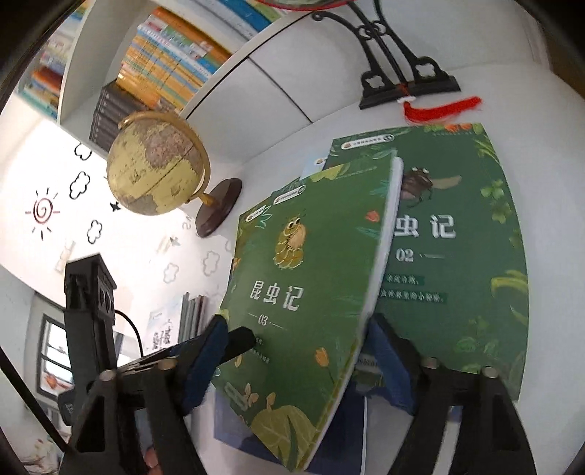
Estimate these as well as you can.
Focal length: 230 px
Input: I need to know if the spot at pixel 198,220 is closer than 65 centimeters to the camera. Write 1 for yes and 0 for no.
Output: 1
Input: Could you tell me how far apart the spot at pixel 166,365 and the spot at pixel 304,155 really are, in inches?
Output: 12.4 inches.
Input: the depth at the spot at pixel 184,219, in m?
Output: 0.585 meters.
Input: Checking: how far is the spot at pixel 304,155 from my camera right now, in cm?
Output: 31.1 centimeters.
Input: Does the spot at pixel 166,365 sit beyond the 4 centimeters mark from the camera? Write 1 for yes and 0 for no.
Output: 1
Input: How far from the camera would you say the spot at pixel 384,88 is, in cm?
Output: 23.2 centimeters.
